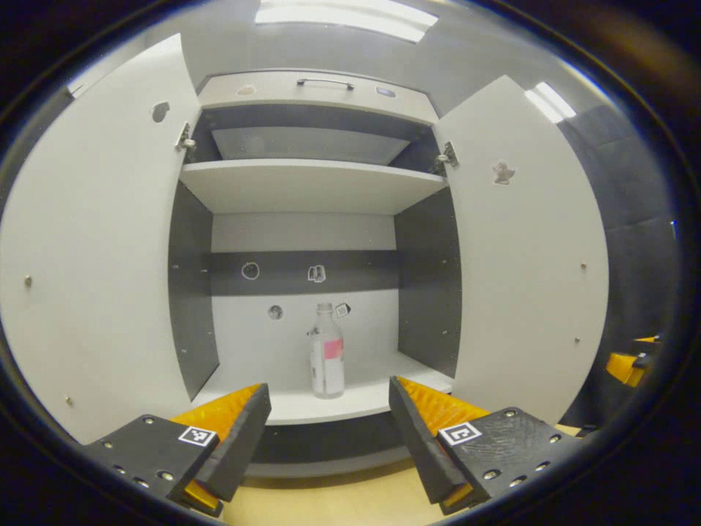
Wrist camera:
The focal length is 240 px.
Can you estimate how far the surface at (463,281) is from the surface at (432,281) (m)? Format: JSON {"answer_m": 0.105}
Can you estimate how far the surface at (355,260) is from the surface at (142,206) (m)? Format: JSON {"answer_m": 0.521}
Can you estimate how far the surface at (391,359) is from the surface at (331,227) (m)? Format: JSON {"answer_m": 0.442}
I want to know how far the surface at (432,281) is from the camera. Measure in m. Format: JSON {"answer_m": 0.514}
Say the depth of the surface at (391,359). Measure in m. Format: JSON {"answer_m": 0.583}
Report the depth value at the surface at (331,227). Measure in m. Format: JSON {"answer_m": 0.631}
